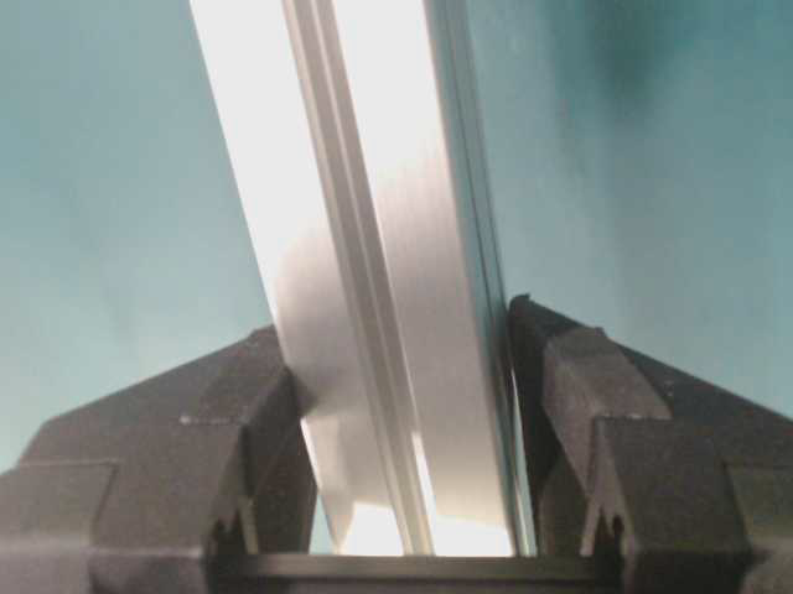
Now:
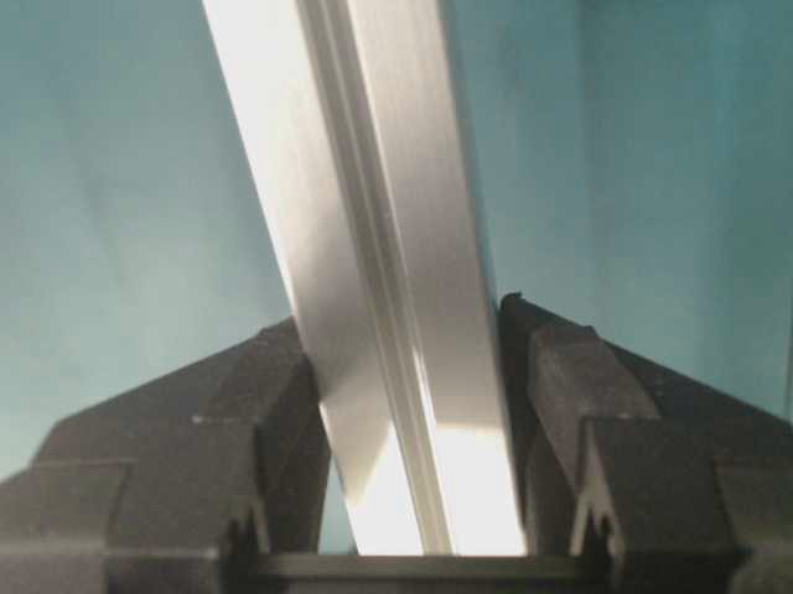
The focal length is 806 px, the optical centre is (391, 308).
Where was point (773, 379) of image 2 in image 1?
out of view
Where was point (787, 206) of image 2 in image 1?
out of view
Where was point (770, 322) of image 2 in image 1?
out of view
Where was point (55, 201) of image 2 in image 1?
[97, 341]
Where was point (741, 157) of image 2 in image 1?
out of view
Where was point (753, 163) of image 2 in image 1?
out of view
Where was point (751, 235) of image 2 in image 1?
out of view
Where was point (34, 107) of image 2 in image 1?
[70, 248]
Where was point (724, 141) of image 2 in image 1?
out of view
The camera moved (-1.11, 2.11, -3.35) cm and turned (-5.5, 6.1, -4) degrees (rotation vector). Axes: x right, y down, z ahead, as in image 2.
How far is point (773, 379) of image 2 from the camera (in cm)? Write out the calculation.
Match in image 1: out of view, so can't triangulate
Depth by eye: about 38.8 cm
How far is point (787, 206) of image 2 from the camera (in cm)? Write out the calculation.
Match in image 1: out of view, so can't triangulate
Depth by eye: about 34.5 cm
